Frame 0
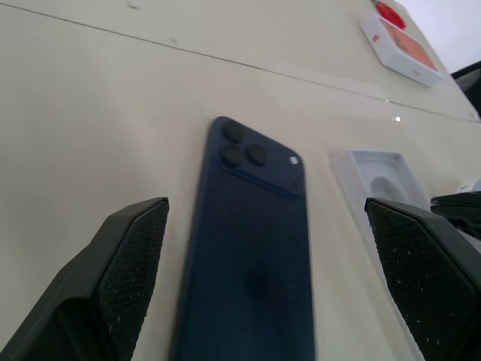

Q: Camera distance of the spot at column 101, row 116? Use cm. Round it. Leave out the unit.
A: 16
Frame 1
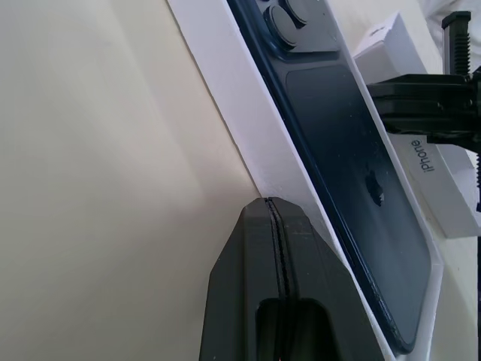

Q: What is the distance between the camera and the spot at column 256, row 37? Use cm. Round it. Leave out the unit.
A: 9
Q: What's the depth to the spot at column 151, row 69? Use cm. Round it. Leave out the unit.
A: 9
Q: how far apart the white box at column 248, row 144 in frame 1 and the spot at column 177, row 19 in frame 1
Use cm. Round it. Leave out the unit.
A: 5
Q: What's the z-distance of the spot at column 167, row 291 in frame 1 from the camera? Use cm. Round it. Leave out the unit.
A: 8
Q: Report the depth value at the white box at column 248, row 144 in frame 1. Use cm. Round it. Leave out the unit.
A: 10
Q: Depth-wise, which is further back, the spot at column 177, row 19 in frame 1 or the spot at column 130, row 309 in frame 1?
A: spot at column 177, row 19 in frame 1
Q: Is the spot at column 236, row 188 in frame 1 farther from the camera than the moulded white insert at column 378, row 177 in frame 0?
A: nope
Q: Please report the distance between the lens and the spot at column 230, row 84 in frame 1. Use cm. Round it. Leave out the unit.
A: 10
